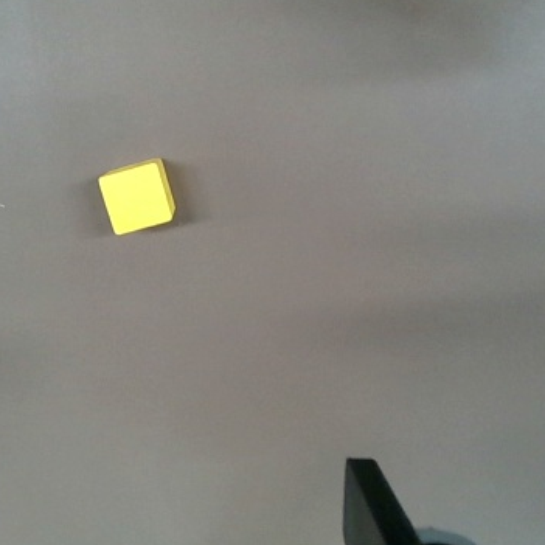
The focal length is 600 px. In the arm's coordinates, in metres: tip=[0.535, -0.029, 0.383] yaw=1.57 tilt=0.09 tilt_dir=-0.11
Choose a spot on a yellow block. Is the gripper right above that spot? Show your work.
Yellow block: pixel (135, 190)
Where the gripper would land: (201, 231)
Gap right in the picture ≈ -0.050 m
Gap up in the picture ≈ 0.043 m
Picture right, in the arm's axes = (cos(yaw), sin(yaw)) = (cos(1.57), sin(1.57)) = (0.001, 1.000)
Picture up, in the arm's axes = (-sin(yaw), cos(yaw)) = (-1.000, 0.001)
Move = gap right × picture right + gap up × picture up = -0.050 × (0.001, 1.000) + 0.043 × (-1.000, 0.001) = (-0.043, -0.050) m
New position = tip + move = (0.535, -0.029) + (-0.043, -0.050) = (0.492, -0.079) m
Length of the move = √((-0.043)² + (-0.050)²) = 0.066 m
Lined up (within 0.02 m)? 0.066 ≥ 0.02, so no
